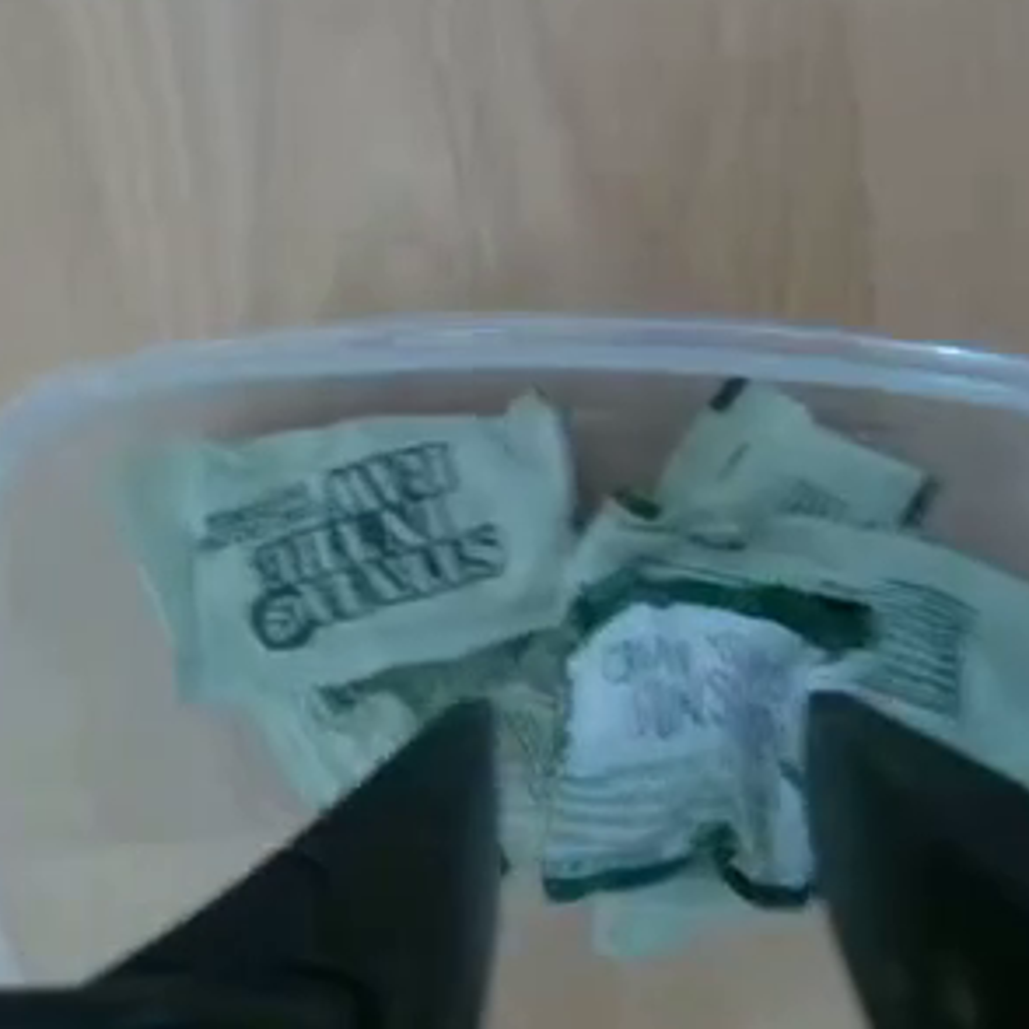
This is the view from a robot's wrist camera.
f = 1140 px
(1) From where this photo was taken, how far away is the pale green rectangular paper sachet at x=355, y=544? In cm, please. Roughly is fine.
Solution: Around 13 cm.
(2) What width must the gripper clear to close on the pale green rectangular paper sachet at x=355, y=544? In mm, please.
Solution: Around 29 mm.
